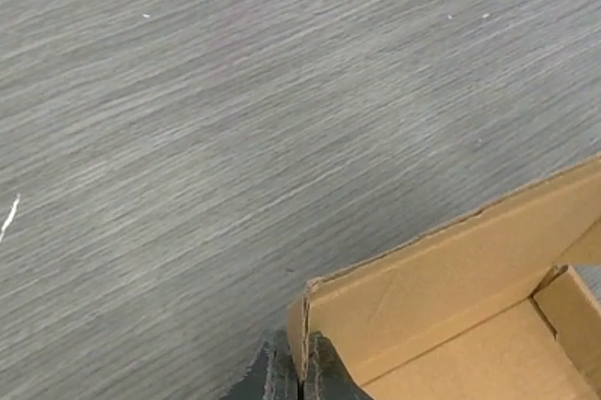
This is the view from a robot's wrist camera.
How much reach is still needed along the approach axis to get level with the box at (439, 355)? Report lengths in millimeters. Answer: 47 mm more.
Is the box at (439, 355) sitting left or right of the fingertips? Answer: Right, that's it.
